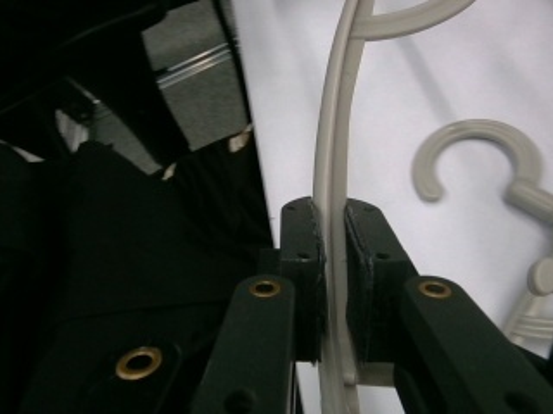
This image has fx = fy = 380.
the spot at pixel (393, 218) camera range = 21.1 cm
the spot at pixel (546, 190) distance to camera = 18.6 cm
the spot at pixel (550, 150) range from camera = 19.4 cm
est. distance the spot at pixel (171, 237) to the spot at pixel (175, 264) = 2.4 cm
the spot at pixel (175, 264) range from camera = 28.6 cm
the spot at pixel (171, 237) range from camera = 29.9 cm
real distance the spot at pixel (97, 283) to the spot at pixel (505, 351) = 27.0 cm
